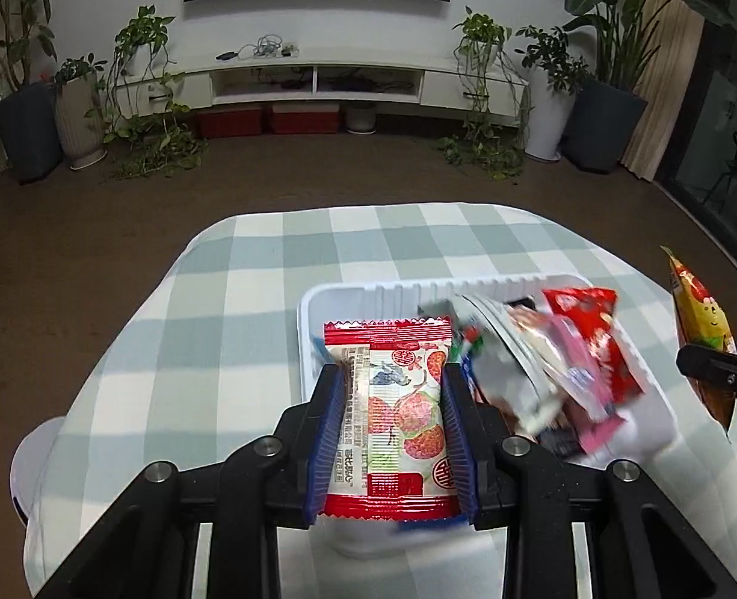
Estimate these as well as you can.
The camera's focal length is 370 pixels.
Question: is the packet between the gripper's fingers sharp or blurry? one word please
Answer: sharp

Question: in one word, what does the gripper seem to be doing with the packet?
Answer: picking

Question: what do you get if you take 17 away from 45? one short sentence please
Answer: 45 minus 17 is 28.

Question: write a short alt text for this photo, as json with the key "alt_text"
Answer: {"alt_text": "a black gripper holds a red and white packet over a white tray of snacks on a checked tablecloth"}

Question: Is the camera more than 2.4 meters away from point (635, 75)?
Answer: no

